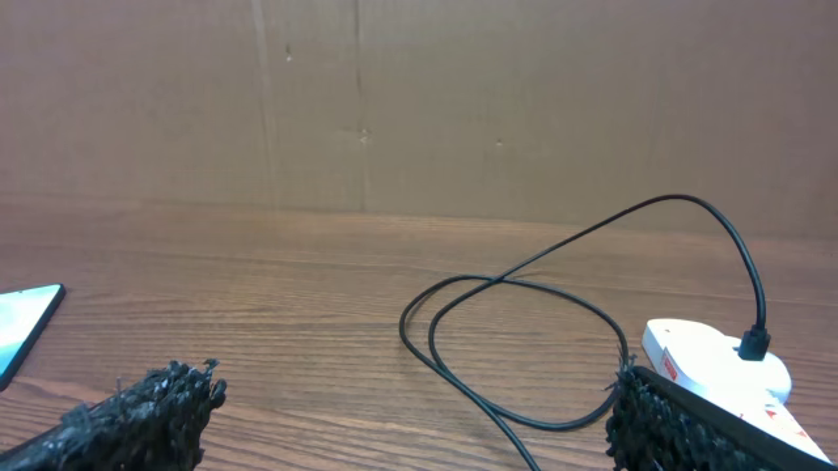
**Estimate the distance from the camera to the connector located at (754, 339).**
Approx. 11.2 inches

**what's the side-to-side gap from the fingers to the connector located at (754, 339)**
Right: 9.0 inches

